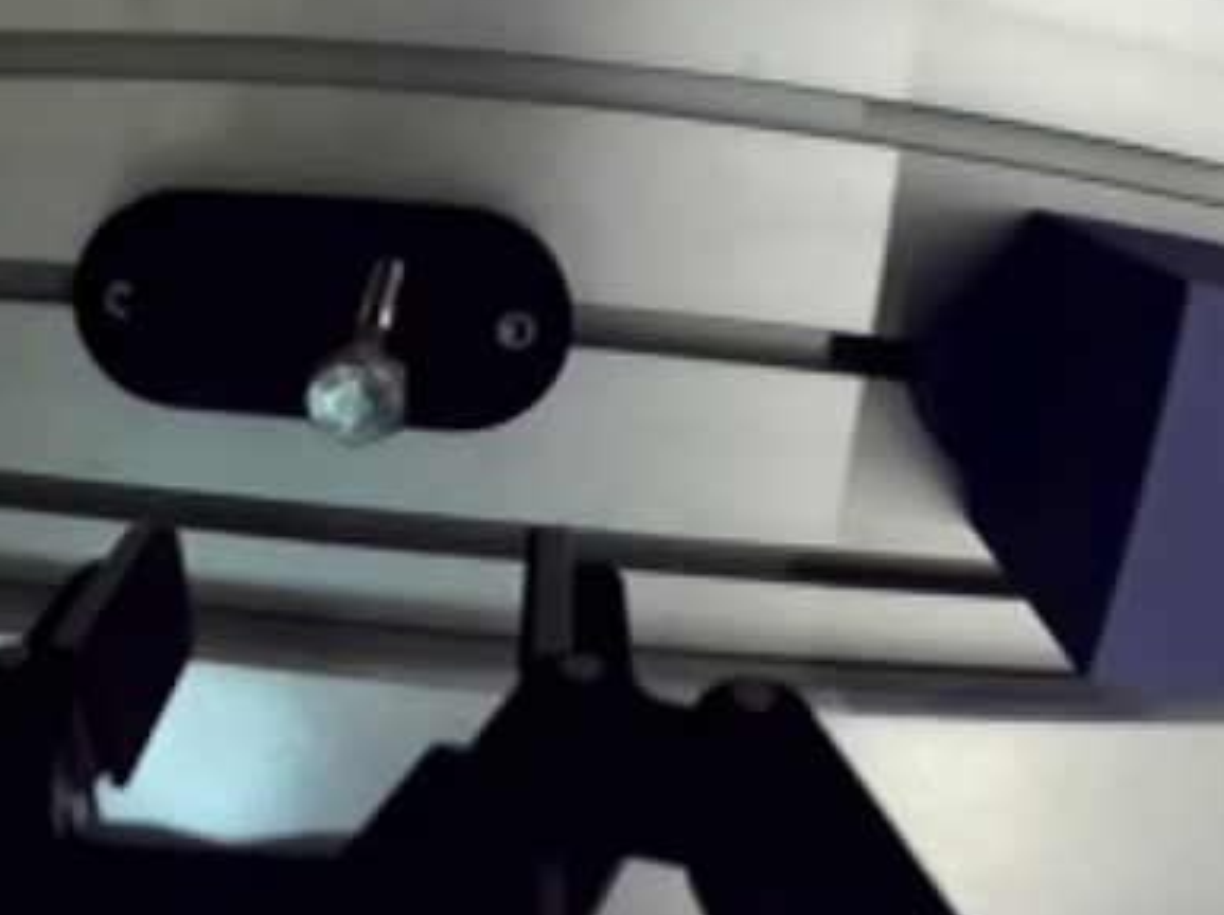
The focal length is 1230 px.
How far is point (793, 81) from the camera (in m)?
0.235
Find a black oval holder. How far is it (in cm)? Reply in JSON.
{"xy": [220, 271], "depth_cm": 23.5}
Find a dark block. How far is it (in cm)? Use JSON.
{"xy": [1193, 405], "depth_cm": 18.5}
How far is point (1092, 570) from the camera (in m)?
0.206
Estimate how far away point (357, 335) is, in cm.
21.5
